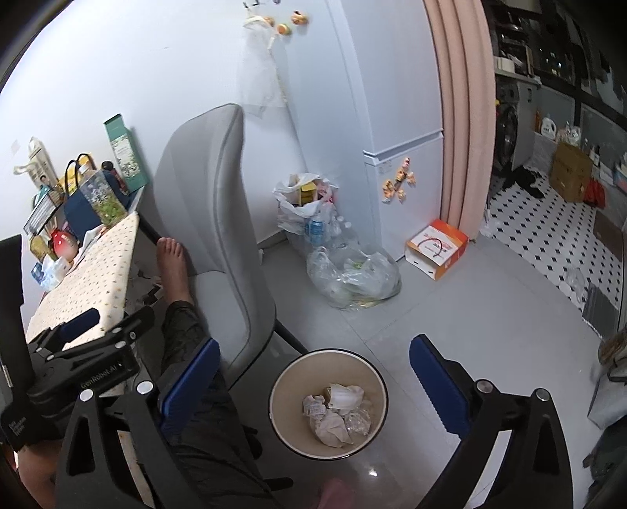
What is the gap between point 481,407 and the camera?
0.172 ft

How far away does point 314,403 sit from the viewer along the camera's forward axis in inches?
22.69

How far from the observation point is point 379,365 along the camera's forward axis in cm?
83.3

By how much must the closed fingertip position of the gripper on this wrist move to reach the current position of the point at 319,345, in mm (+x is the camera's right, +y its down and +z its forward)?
(25, 278, 815)

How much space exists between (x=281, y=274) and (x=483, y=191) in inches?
42.76

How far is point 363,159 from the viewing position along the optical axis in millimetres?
765

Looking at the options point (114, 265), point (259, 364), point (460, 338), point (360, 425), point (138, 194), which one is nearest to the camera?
point (114, 265)

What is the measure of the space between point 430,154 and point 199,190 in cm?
87.9

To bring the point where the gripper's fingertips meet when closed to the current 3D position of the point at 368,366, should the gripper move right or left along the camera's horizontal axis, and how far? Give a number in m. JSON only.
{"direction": "right", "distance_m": 0.111}

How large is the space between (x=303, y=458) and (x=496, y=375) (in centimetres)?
78.1

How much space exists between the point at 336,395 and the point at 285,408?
169 mm

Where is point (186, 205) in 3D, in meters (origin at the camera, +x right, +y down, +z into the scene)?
(-0.363, -0.181, 0.608)

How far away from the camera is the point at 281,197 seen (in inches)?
43.18

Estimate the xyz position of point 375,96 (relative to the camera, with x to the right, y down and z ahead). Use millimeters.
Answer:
(190, -523, 579)

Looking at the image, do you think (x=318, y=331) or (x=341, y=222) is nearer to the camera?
(x=318, y=331)

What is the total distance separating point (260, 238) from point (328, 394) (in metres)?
0.99

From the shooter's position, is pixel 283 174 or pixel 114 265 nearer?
pixel 114 265

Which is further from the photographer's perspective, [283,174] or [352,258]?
[283,174]

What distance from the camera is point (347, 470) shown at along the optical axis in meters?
0.59

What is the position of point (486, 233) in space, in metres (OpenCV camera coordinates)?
(0.990, -0.203, 1.104)

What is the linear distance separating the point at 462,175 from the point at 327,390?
3.335 ft

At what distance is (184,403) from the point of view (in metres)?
0.07

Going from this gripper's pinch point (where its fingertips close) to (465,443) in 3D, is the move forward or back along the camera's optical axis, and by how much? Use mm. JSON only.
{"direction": "back", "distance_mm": 88}

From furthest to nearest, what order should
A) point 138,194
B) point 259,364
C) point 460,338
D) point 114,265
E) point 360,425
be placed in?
point 259,364 → point 460,338 → point 138,194 → point 360,425 → point 114,265

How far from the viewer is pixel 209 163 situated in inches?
13.94

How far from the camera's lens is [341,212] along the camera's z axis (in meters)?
1.14

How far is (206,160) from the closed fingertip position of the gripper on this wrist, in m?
0.38
